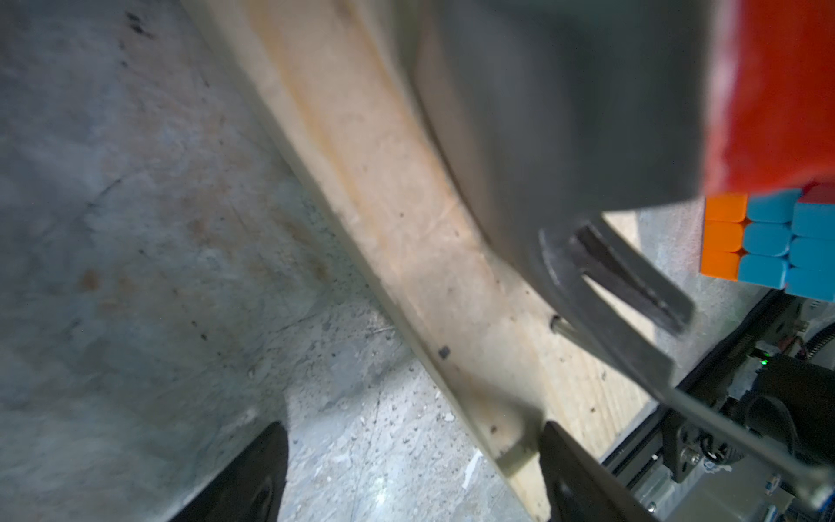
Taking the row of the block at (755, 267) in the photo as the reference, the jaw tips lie below it.
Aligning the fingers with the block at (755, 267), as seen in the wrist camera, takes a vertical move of 0.01m up.
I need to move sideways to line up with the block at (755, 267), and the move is 0.20m right.
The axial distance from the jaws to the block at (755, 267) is 0.09m.
